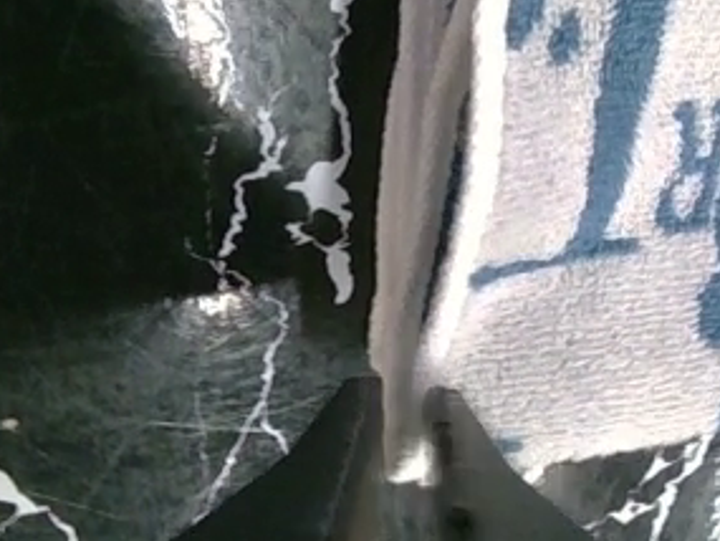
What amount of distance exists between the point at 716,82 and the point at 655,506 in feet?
0.377

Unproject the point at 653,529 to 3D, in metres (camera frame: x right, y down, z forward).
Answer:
(0.070, 0.062, 0.230)

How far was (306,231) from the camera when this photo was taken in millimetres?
166

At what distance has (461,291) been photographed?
0.461 feet

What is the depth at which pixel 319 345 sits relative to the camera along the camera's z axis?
0.176 m

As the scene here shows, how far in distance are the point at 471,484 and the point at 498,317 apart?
52 mm

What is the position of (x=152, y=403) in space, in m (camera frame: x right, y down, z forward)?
(-0.035, 0.023, 0.170)

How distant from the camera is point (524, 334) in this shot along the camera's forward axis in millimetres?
151

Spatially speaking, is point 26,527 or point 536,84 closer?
point 536,84

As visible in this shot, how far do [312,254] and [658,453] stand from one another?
0.101 m

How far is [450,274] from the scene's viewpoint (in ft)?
0.448

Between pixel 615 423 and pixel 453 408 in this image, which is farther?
pixel 615 423

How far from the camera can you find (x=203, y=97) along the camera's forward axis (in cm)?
15.1

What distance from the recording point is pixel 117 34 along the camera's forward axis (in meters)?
0.143

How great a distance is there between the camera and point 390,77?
0.524ft

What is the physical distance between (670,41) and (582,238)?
0.032 m

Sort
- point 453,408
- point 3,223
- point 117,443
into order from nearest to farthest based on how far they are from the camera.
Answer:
point 453,408 < point 3,223 < point 117,443

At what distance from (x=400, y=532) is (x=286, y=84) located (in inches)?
3.25

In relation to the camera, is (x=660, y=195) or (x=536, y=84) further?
(x=660, y=195)

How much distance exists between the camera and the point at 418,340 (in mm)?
140

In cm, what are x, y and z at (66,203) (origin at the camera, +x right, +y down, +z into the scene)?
(-4.4, -1.0, 15.1)

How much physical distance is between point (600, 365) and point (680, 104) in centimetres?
4.3

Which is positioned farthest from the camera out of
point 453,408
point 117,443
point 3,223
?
point 117,443
